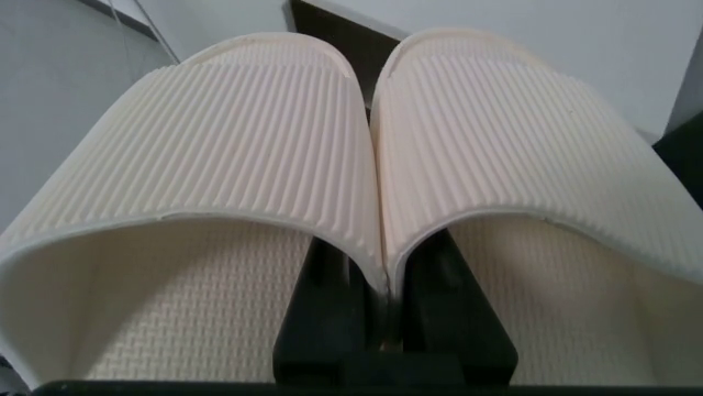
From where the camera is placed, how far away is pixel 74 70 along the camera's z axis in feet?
4.67

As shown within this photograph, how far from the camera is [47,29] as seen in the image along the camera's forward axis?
1.50m

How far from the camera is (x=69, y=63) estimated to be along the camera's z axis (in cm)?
143.6

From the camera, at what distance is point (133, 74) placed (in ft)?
4.50

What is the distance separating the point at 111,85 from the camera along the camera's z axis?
1.38 meters

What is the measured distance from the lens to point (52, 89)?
1.41m

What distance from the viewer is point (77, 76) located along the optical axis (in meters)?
1.41

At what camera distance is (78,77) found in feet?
4.63

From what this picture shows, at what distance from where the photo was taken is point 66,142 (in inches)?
52.20
